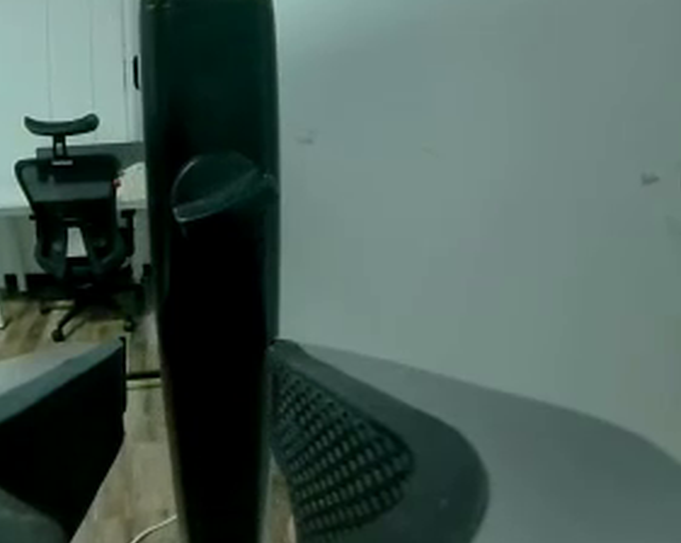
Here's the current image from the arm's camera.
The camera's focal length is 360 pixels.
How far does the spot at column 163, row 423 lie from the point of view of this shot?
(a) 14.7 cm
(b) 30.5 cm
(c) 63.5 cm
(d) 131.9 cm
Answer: (d)
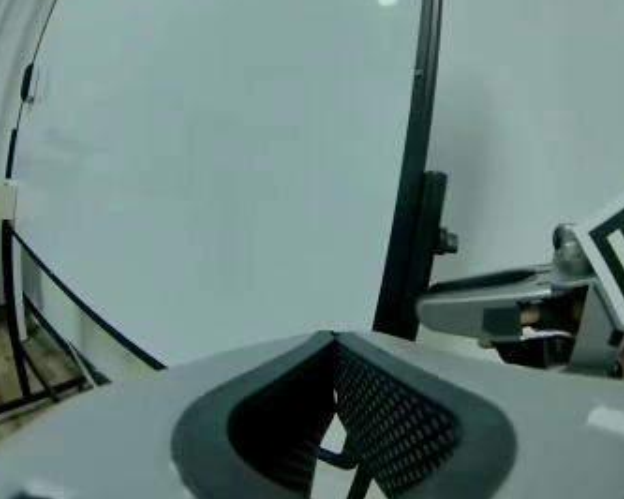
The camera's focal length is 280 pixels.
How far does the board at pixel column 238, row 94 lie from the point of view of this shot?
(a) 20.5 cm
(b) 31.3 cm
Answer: (b)
